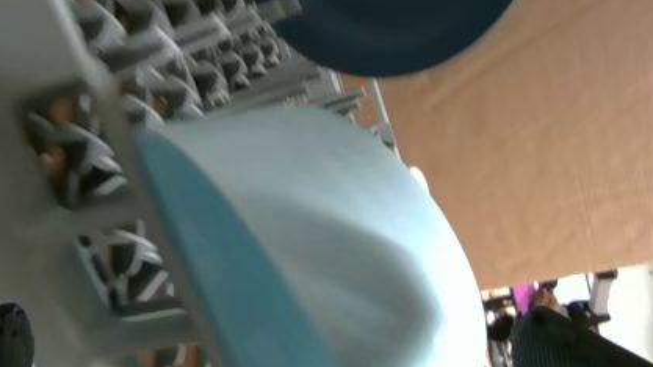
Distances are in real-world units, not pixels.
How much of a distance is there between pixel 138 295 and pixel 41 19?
0.163 metres

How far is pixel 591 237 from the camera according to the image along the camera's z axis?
2.486 feet

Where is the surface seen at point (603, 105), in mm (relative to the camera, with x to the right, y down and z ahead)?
(350, -100, 677)

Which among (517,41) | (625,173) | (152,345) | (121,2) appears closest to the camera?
(152,345)

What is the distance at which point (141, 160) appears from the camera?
12.9 cm

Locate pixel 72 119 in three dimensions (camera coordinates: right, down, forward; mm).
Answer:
(-121, -30, 230)

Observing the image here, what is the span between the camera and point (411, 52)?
0.364m

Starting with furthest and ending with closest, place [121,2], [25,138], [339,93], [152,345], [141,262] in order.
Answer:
1. [339,93]
2. [121,2]
3. [141,262]
4. [152,345]
5. [25,138]

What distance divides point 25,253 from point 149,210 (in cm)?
4.3

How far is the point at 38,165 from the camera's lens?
0.451 ft

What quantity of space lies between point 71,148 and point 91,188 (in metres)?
0.021

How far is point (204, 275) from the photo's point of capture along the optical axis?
13.8 centimetres

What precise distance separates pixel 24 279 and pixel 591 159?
0.718 meters

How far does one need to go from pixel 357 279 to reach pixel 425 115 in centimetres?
60.2

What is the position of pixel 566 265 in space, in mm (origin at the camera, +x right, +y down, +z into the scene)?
(345, 118, 784)

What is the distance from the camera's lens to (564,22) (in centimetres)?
64.2

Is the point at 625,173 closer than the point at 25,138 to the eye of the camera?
No

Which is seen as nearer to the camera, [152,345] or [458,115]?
[152,345]

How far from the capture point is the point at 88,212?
0.140m

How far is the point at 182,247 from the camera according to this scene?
0.136 m

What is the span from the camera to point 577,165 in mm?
716

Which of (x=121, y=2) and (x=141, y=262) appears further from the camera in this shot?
(x=121, y=2)

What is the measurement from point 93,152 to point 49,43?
12.2cm
